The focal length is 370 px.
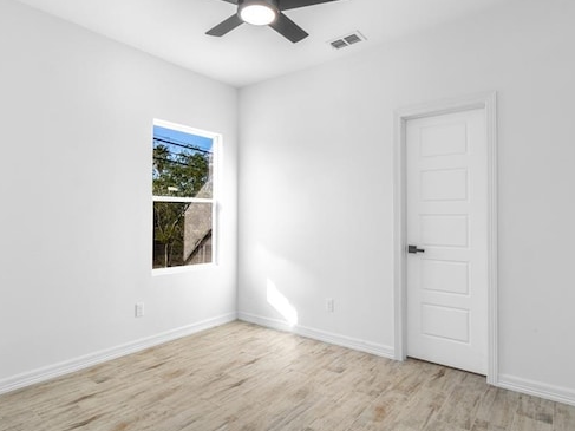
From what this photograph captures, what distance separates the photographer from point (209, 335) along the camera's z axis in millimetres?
3964

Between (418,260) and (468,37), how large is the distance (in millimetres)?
1885

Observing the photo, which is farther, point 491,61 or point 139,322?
point 139,322

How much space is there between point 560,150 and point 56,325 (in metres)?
4.01

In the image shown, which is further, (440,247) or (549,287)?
(440,247)

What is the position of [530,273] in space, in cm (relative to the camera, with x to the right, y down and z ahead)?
(177, 42, 283)

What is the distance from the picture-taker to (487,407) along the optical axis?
2588 mm

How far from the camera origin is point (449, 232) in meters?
3.27

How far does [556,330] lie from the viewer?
2734 mm

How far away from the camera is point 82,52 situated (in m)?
3.12

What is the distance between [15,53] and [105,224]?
1.48 meters

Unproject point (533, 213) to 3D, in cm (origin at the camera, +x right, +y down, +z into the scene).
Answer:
(178, -2, 282)

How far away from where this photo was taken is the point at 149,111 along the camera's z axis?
12.0 ft

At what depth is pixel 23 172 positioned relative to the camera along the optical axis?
2738 mm

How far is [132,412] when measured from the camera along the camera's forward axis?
240cm

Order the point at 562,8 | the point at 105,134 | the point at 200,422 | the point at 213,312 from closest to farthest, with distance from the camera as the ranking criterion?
the point at 200,422, the point at 562,8, the point at 105,134, the point at 213,312

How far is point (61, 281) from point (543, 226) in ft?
12.2

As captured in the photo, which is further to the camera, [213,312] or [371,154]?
[213,312]

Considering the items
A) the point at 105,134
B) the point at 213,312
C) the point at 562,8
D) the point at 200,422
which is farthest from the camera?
the point at 213,312

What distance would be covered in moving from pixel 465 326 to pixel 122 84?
3.71 meters

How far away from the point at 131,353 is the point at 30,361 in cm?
87

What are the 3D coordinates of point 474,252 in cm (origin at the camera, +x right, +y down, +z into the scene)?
(152, 30, 316)

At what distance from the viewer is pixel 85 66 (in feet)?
10.3
